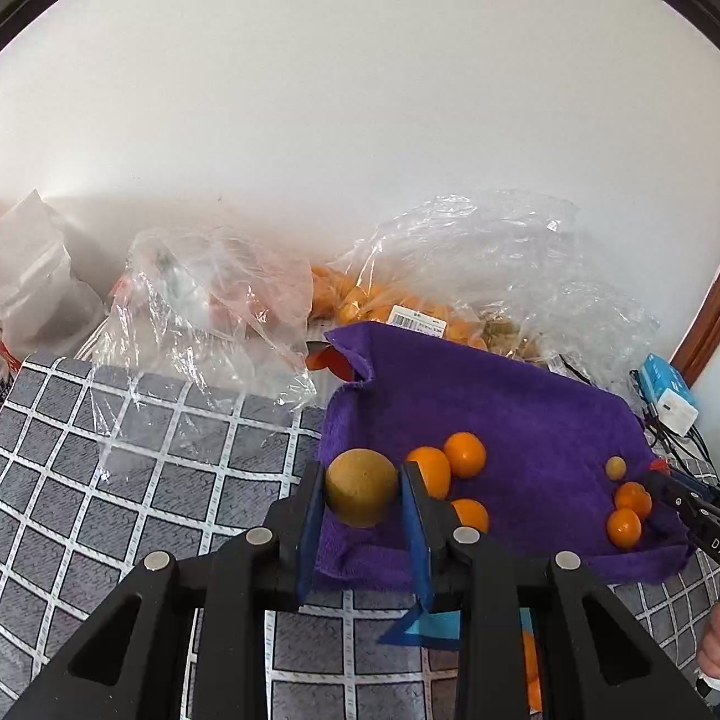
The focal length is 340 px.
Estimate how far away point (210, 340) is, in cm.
23.7
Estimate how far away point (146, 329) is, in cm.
21.9
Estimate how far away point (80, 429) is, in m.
0.180
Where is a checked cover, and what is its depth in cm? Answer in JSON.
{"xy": [90, 471], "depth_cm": 16.5}
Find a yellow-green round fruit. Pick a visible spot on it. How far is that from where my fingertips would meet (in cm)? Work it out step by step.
Where the fingertips would meet: at (360, 473), depth ≈ 13.1 cm
Yellow-green round fruit: at (361, 488), depth ≈ 10.5 cm
Forward = object depth − fingertip depth = 10.5 − 13.1 = -2.6 cm
Right of the fingertips ≈ 0.0 cm
Down from the fingertips ≈ -0.2 cm
Straight-line distance = √(forward² + right² + down²) = √((-2.6)² + 0.0² + (-0.2)²) = 2.6 cm
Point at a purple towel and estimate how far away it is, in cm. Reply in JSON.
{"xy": [505, 399], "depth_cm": 31.2}
